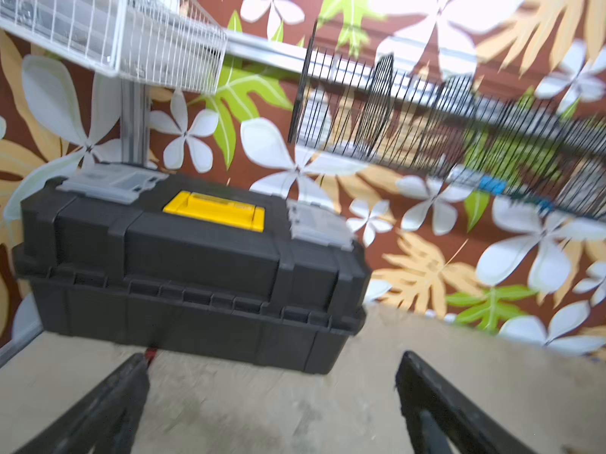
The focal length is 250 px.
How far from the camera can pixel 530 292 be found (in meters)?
0.612

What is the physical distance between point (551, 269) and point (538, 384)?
226 millimetres

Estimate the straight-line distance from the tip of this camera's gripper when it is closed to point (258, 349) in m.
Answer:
0.259

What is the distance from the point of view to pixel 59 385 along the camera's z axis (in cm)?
25.2

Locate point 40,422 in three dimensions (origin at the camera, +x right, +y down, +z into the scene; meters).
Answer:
(-0.254, 0.177, 0.223)

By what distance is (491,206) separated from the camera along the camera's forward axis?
538 mm

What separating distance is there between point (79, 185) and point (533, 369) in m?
0.791

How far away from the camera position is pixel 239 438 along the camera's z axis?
0.271 m

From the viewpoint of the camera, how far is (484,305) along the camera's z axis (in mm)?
625

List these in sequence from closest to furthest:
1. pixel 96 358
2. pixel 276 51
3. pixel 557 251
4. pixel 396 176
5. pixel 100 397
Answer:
1. pixel 100 397
2. pixel 96 358
3. pixel 276 51
4. pixel 396 176
5. pixel 557 251

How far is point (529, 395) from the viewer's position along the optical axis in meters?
0.465

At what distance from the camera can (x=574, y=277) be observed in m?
0.599

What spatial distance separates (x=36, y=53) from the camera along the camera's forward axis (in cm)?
25.9

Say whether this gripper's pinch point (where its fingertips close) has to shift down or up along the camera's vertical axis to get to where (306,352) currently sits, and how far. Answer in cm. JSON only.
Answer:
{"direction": "down", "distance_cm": 10.5}

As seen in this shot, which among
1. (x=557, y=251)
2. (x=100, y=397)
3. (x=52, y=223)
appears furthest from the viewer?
(x=557, y=251)

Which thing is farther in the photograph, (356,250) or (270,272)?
(356,250)

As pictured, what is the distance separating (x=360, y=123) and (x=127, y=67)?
14.67 inches

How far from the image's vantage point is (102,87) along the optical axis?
36.9cm

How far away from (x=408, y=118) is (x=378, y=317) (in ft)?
1.172

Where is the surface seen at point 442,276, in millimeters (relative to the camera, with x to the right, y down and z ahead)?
(302, 101, 596)

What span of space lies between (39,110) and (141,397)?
0.380 meters

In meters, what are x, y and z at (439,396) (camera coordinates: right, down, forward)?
(0.039, 0.046, 0.079)

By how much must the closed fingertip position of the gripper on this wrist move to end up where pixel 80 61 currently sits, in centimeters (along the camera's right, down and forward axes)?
(-15.2, -16.2, 7.2)

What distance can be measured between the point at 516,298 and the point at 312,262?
1.870ft

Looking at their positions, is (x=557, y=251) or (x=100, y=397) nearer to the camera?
(x=100, y=397)

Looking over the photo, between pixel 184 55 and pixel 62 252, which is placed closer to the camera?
pixel 62 252

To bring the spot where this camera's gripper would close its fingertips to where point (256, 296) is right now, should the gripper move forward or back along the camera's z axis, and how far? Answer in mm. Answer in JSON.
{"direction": "forward", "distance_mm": 198}
